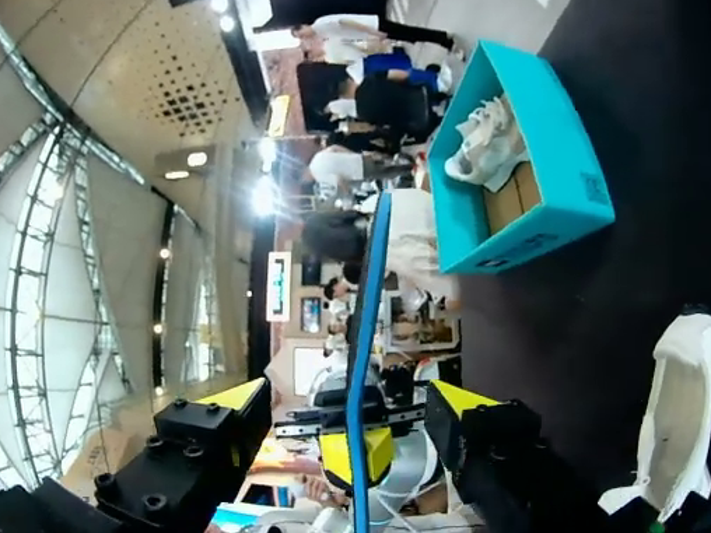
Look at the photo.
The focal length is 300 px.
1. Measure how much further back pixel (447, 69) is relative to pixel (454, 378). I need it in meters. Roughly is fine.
About 1.2m
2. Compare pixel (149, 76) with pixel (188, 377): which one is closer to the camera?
Pixel (149, 76)
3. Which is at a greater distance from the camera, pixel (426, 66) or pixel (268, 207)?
Pixel (268, 207)
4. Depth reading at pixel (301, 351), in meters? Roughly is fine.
About 6.3m
